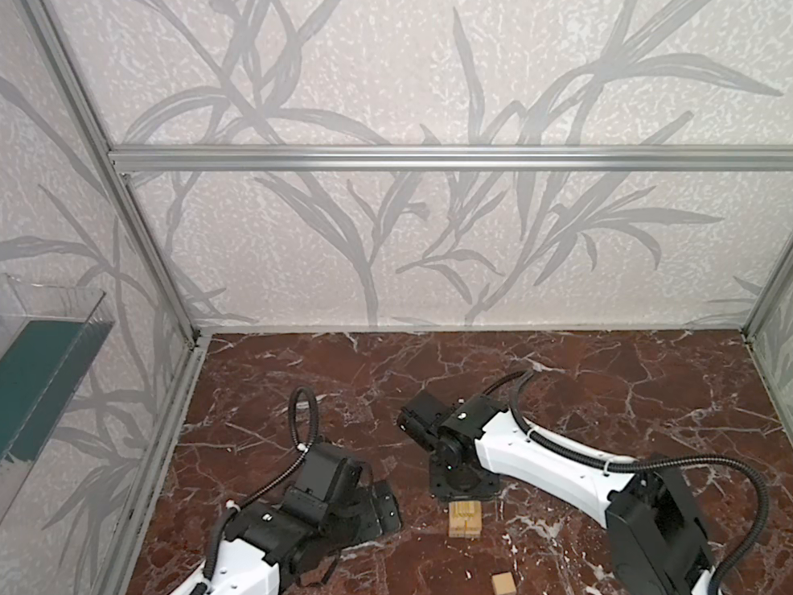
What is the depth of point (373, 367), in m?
1.181
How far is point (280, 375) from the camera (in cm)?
117.1
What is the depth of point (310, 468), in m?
0.636
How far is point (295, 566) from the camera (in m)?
0.572
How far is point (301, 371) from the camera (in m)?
1.176
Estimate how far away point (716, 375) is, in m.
1.168
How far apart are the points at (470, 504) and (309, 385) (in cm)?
42.4
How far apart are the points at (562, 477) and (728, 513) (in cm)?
51.8
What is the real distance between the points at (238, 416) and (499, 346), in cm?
53.0
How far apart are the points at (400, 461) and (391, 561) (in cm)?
18.0
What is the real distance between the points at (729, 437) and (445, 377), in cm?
53.7
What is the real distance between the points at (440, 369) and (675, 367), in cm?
47.1
